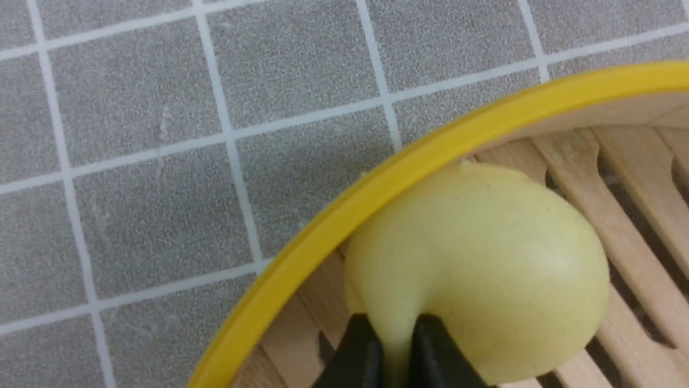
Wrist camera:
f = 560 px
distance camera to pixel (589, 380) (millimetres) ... 134
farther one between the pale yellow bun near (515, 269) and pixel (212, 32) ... pixel (212, 32)
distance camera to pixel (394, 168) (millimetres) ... 105
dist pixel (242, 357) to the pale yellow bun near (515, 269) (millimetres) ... 52
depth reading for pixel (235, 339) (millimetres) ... 103
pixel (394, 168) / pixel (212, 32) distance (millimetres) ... 94
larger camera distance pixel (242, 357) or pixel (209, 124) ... pixel (209, 124)
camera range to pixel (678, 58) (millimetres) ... 170
